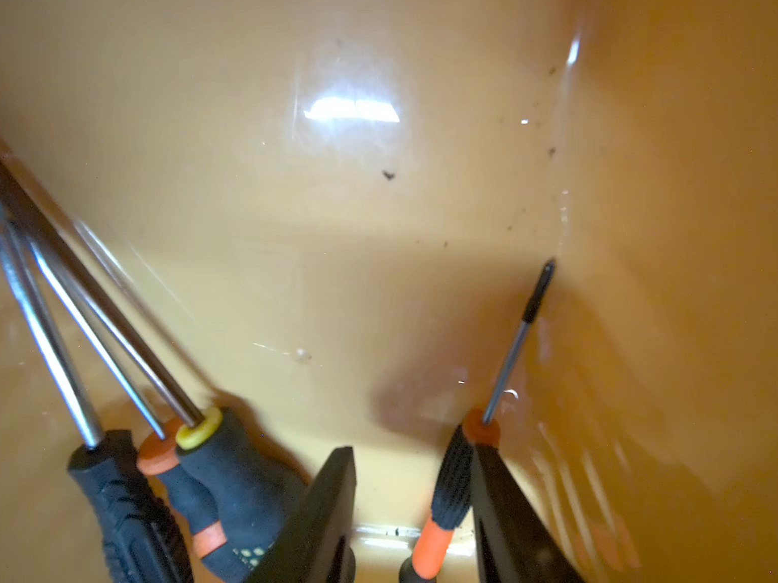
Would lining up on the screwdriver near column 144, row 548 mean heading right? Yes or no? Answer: no
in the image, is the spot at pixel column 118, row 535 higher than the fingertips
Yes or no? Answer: no
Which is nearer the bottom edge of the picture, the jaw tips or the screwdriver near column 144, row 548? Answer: the screwdriver near column 144, row 548
